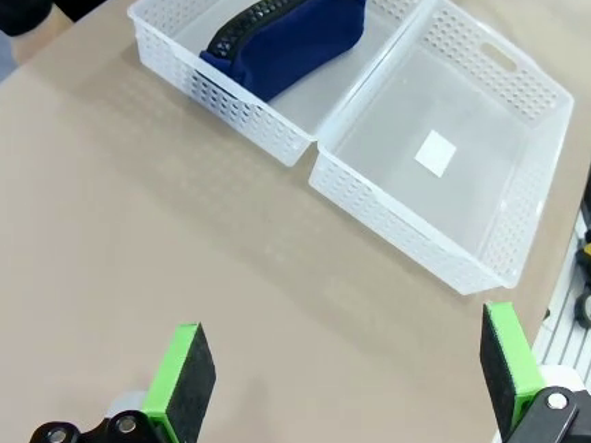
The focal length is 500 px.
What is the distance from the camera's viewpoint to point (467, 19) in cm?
52.9

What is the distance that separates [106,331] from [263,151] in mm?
223

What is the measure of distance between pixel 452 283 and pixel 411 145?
15.7cm

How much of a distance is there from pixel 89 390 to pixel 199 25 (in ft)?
1.269

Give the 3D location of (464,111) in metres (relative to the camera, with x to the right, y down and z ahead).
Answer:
(0.204, -0.131, 0.565)

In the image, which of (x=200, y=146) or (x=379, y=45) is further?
(x=379, y=45)

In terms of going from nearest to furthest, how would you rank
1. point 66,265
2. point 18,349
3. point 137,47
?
1. point 18,349
2. point 66,265
3. point 137,47

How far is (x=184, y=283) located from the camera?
0.410 meters

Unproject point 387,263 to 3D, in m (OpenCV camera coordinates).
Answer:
(0.087, 0.040, 0.465)

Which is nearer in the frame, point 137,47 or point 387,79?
point 137,47

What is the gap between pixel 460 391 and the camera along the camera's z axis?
43.5cm

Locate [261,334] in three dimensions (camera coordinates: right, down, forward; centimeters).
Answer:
(-2.8, 9.5, 41.2)

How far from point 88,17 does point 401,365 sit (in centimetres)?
48.2

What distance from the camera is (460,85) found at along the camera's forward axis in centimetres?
57.9

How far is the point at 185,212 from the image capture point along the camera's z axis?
17.06 inches

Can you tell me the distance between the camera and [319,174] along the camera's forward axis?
446 millimetres

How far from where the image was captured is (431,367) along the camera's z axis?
1.434 ft

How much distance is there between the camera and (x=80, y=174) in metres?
0.419

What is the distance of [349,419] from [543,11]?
0.713 m

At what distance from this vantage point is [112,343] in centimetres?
37.6

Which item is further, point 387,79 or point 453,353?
point 387,79

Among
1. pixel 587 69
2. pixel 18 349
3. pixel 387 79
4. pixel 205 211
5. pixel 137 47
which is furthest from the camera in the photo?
pixel 587 69

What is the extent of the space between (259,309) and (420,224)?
0.503 feet
